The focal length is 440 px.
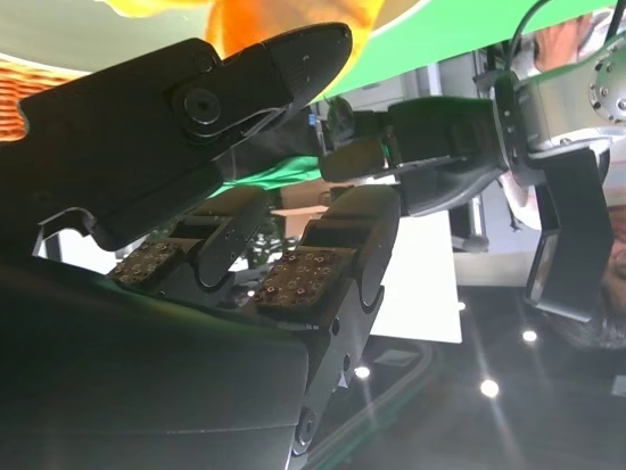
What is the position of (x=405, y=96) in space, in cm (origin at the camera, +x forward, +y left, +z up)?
(198.5, -42.0, 63.0)

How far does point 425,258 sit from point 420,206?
6.764ft

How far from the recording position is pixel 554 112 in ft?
0.876

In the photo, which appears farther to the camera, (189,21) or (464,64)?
(464,64)

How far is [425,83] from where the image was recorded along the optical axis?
1.963m

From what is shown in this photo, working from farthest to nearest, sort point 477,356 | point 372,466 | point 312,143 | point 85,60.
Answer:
point 477,356
point 372,466
point 312,143
point 85,60

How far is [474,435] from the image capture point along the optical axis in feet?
10.713

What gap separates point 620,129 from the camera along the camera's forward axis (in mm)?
246

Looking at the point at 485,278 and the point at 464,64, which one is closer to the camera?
the point at 464,64

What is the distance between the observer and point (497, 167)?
1.008 ft

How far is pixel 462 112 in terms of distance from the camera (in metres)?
0.308

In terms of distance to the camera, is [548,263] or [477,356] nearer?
[548,263]

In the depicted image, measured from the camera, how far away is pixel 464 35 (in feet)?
1.714

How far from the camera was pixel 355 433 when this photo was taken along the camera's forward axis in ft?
10.965

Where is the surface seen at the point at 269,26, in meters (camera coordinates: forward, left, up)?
(0.169, 0.017, 0.081)

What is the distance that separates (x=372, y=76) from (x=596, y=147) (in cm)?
42.4

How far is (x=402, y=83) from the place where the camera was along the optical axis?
198.8 centimetres

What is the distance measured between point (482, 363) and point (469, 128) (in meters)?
4.285

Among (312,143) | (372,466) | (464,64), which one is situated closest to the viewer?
(312,143)

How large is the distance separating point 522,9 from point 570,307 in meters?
0.359

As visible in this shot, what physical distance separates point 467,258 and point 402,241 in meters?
3.068

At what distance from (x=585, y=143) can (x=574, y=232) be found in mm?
55

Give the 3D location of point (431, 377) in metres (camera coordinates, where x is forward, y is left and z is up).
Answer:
(4.049, -1.083, -1.295)
